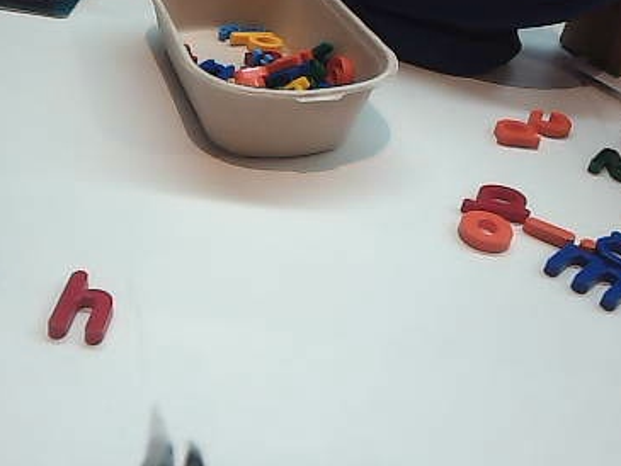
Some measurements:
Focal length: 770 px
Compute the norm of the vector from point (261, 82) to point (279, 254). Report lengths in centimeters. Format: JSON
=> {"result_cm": 11}
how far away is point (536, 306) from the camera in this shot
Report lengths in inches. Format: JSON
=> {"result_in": 13}
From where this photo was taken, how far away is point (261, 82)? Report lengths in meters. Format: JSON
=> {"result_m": 0.41}
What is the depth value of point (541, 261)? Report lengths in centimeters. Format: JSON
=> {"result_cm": 36}
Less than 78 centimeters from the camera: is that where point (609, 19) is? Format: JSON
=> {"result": true}
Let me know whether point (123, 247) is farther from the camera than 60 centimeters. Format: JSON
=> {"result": false}
